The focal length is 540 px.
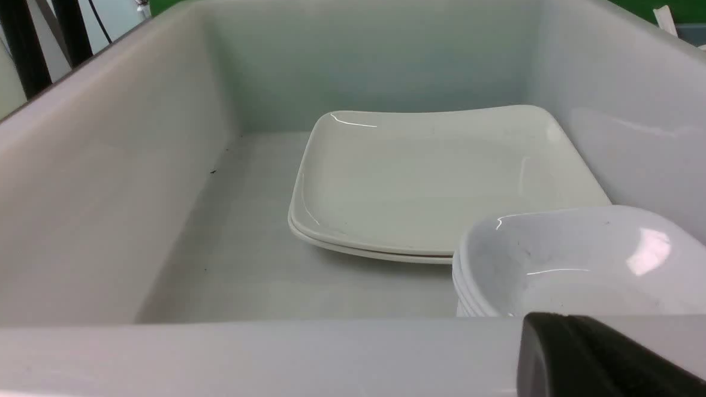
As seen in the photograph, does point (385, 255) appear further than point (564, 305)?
Yes

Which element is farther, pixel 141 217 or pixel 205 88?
pixel 205 88

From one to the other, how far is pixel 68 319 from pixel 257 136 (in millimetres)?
341

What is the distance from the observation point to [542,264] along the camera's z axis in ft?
0.943

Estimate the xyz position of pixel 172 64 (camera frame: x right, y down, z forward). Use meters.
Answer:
(-0.150, -0.112, 0.456)

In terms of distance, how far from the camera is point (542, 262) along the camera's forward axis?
0.289m

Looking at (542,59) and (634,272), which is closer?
(634,272)

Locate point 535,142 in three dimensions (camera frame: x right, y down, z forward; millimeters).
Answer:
(168, -52, 497)

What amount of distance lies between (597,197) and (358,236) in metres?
0.178

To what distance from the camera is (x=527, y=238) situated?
0.967 feet

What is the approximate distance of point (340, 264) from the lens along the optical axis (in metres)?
0.389

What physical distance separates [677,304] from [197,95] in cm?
41.7

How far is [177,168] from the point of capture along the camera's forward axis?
0.444 m

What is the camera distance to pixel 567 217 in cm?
30.3

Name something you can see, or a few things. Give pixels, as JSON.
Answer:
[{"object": "thin dark cable", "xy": [97, 15]}, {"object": "white tub", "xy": [358, 366]}]

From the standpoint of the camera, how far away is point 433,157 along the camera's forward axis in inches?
19.35

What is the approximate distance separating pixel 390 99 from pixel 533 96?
0.494ft

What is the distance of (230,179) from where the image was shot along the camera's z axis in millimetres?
510
